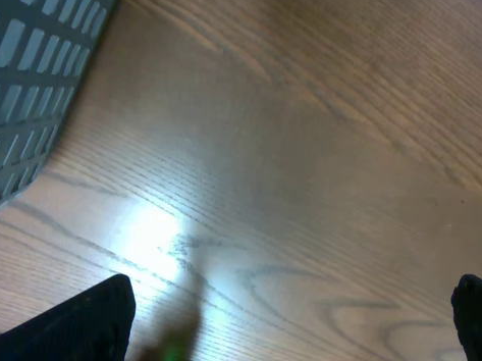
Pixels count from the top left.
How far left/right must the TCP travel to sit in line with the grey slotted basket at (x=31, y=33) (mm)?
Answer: left 151 millimetres
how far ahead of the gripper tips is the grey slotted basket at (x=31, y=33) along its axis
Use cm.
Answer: about 13.7 centimetres
